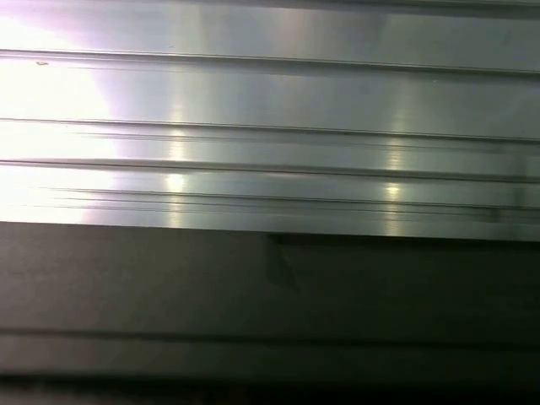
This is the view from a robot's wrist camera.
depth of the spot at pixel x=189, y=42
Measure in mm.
192 mm

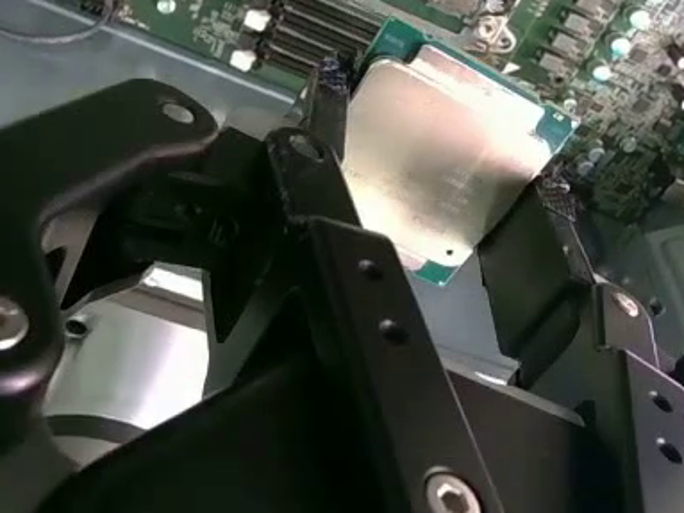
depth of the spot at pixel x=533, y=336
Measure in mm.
132 mm

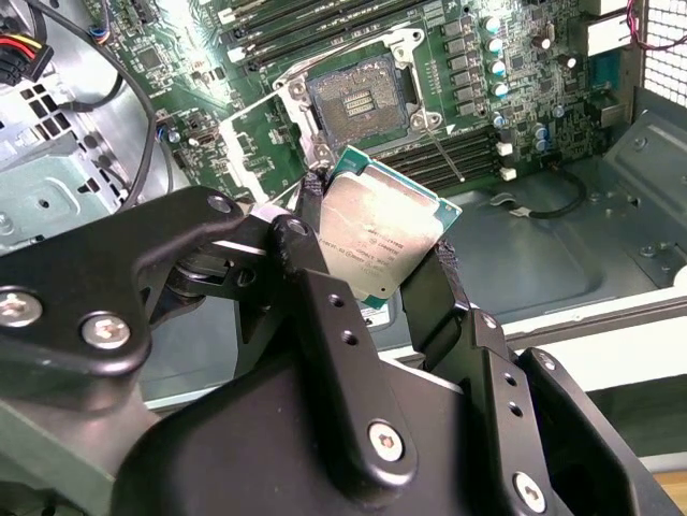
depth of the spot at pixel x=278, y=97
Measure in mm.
290 mm

